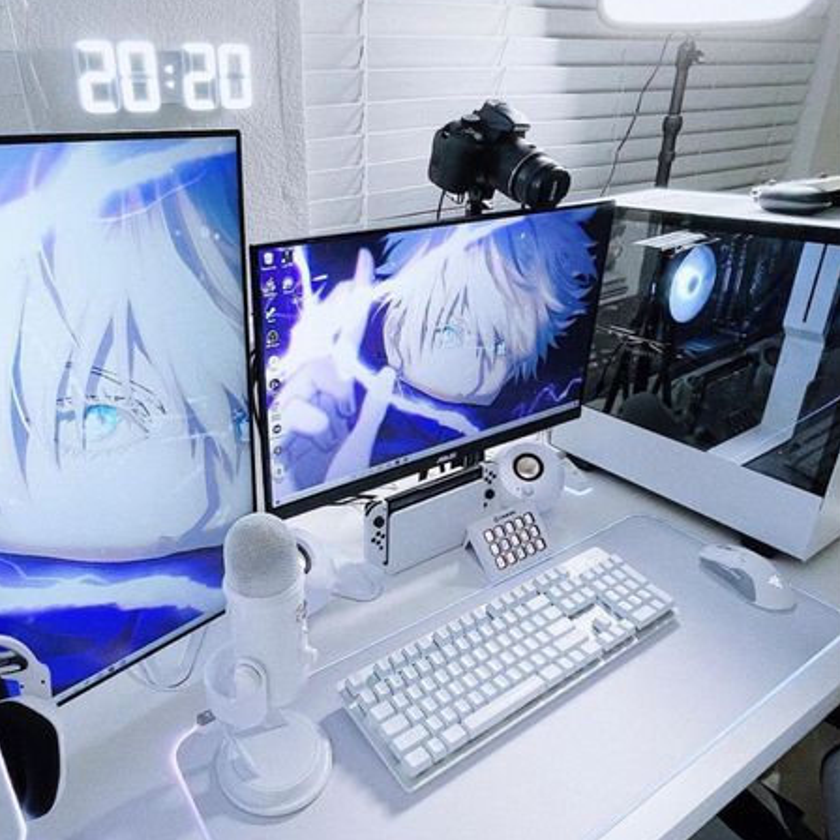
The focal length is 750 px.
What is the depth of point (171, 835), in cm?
71.7
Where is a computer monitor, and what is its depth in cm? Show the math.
Pixel: (68, 374)
Edges: (17, 137), (124, 660)
Span in the image = √((124 - 17)² + (660 - 137)²) = 534 px
Real span ≈ 49.3 cm
Depth = focal length · real span / span in the image = 750 · 49.3 / 534 = 69.2 cm
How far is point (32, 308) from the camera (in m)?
0.646
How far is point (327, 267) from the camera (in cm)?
83.3
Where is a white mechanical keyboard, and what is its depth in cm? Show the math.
Pixel: (499, 660)
Edges: (368, 735), (645, 578)
Span in the image = √((645 - 368)² + (735 - 578)²) = 318 px
Real span ≈ 36.2 cm
Depth = focal length · real span / span in the image = 750 · 36.2 / 318 = 85.4 cm
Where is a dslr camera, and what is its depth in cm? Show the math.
Pixel: (495, 162)
Edges: (434, 137), (567, 188)
Span in the image = √((567 - 434)² + (188 - 137)²) = 142 px
Real span ≈ 19.4 cm
Depth = focal length · real span / span in the image = 750 · 19.4 / 142 = 102.5 cm
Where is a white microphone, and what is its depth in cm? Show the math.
Pixel: (265, 675)
Edges: (257, 514), (272, 814)
Span in the image = √((272 - 257)² + (814 - 514)²) = 300 px
Real span ≈ 27.6 cm
Depth = focal length · real span / span in the image = 750 · 27.6 / 300 = 69.0 cm
